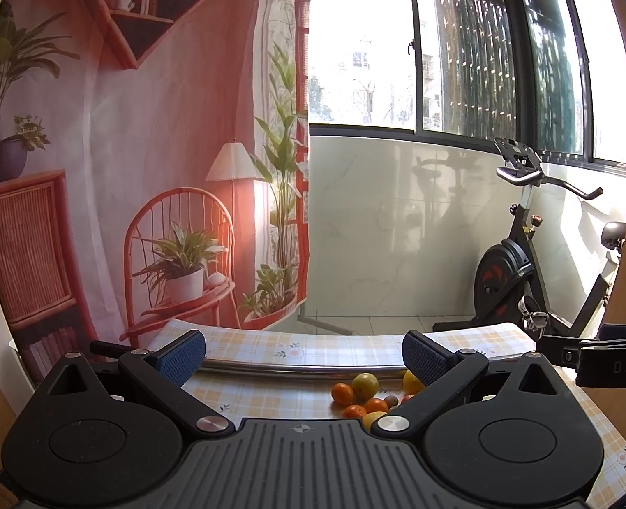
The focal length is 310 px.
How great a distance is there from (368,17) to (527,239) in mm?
1426

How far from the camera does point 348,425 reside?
0.060 metres

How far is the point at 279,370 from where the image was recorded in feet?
1.734

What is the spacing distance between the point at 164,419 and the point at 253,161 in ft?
3.419

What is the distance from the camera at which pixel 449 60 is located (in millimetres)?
1472

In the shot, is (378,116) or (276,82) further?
(378,116)

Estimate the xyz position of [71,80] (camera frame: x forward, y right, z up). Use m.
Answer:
(0.428, -0.516, 0.382)

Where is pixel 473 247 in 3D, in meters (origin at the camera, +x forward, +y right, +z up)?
(1.618, 0.932, 0.042)

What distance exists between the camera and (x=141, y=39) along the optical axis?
1.779ft

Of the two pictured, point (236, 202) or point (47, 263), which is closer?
point (47, 263)

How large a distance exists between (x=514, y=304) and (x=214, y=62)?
1490 mm

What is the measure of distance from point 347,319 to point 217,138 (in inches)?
47.33

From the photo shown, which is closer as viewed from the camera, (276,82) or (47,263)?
(47,263)

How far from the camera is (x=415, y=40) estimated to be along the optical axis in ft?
4.507

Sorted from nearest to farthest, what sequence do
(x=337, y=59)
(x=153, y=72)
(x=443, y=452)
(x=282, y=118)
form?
(x=443, y=452)
(x=153, y=72)
(x=282, y=118)
(x=337, y=59)

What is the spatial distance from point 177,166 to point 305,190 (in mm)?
693

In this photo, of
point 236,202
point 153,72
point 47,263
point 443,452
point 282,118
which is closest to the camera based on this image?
point 443,452

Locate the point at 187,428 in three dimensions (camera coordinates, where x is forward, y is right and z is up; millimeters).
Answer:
(58, -29, -40)

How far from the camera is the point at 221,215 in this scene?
0.941 metres

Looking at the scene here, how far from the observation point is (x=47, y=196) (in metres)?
0.449

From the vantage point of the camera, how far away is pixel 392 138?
4.845 ft

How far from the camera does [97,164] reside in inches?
21.54

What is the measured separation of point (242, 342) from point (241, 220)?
0.497 meters
